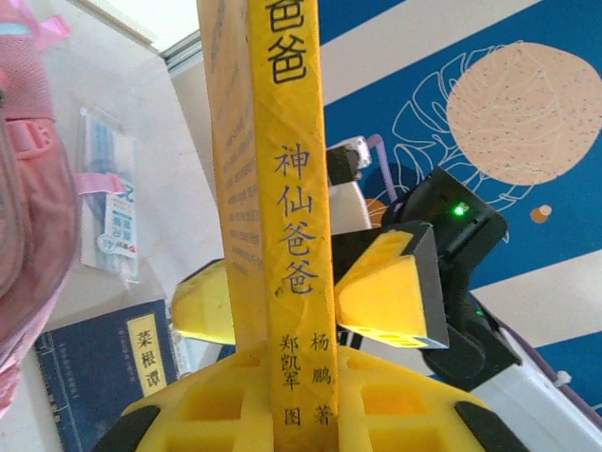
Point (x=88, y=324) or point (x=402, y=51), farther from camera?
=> point (x=402, y=51)
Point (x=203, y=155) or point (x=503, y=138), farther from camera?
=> point (x=203, y=155)
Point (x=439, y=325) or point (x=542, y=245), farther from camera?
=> point (x=542, y=245)
